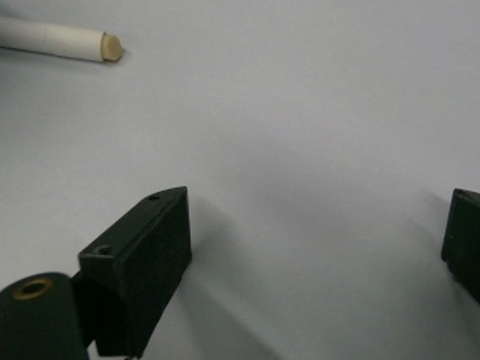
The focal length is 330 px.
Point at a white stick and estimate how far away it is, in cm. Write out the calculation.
Pixel: (0, 32)
Edges: (42, 52), (46, 25)
Size in pixels = sqrt((46 - 42)**2 + (52 - 25)**2) = 27 px
Real size ~ 1.1 cm
Distance = focal length * real size / size in pixels = 330 * 1.1 / 27 = 13.4 cm
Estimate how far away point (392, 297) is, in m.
0.095
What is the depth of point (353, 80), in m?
0.137
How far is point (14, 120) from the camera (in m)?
0.128
